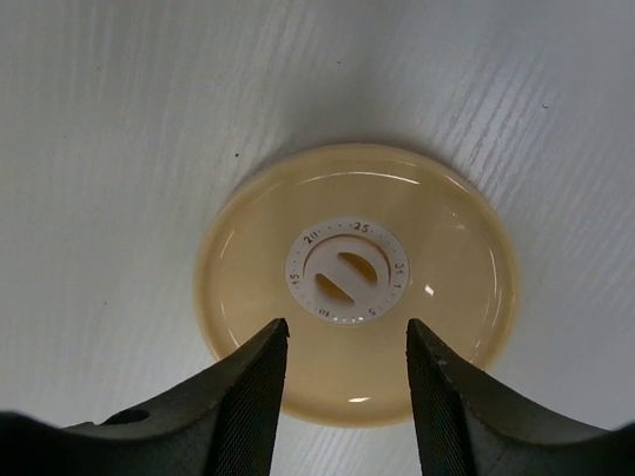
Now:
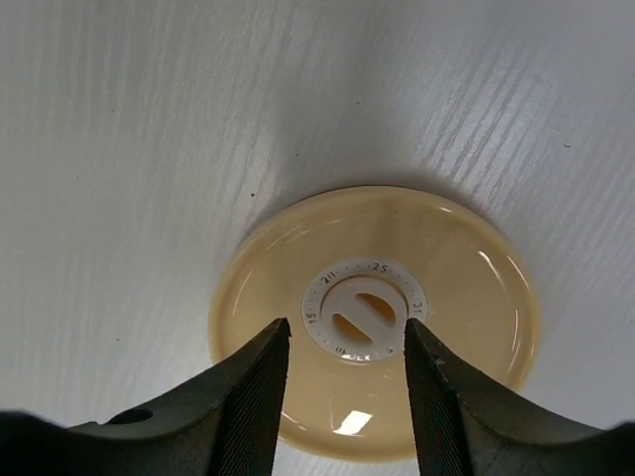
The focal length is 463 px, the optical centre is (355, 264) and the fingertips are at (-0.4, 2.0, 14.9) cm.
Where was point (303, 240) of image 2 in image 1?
[285, 198]
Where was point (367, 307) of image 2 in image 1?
[349, 267]
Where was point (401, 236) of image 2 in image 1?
[382, 195]
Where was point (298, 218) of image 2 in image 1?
[282, 175]
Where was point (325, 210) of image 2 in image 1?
[308, 167]
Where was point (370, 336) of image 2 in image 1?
[352, 297]
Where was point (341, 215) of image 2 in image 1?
[323, 172]
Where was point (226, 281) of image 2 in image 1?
[209, 241]
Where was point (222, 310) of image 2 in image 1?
[205, 272]
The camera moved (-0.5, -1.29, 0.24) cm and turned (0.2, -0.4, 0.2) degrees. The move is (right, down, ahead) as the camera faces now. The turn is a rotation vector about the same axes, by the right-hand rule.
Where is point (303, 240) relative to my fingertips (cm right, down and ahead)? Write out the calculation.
Match in image 1: (285, 198)
Lens distortion: small
Corrected for the turn = (285, 198) rotated by (-0.2, 0.4, -0.2) degrees = (288, 200)
Parallax in y = 200 - 240 = -40 px
Pixels from centre = 200 - 264 = -64 px
Depth = (focal length × move down - pixels from centre × move ahead) / parallax = (463 × (-1.29) - (-64) × 0.24) / (-40) = (-597.27 - (-15.36)) / (-40) = -581.91 / (-40) = 14.5 cm
Right of the camera = (x - centre x) × depth / focal length = (303 - 355) × 14.5 / 463 = -1.6 cm
Down from the camera = (y - centre y) × depth / focal length = (240 - 264) × 14.5 / 463 = -0.8 cm
Offset = (right, down, depth) - fingertips = (-1.6, -0.8, 14.5) - (-0.4, 2.0, 14.9) = (-1.2, -2.8, -0.4) cm
Between the fingers? no
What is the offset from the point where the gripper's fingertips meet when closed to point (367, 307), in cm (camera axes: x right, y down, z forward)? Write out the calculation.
Match in image 1: (349, 267)
Lens distortion: small
Corrected for the turn = (349, 267) rotated by (-0.2, 0.4, -0.2) degrees = (352, 269)
Parallax in y = 269 - 307 = -38 px
Pixels from centre = 269 - 264 = 5 px
Depth = (focal length × move down - pixels from centre × move ahead) / parallax = (463 × (-1.29) - 5 × 0.24) / (-38) = (-597.27 - 1.2) / (-38) = -598.47 / (-38) = 15.7 cm
Right of the camera = (x - centre x) × depth / focal length = (367 - 355) × 15.7 / 463 = 0.4 cm
Down from the camera = (y - centre y) × depth / focal length = (307 - 264) × 15.7 / 463 = 1.5 cm
Offset = (right, down, depth) - fingertips = (0.4, 1.5, 15.7) - (-0.4, 2.0, 14.9) = (0.8, -0.5, 0.8) cm
Between the fingers? maybe
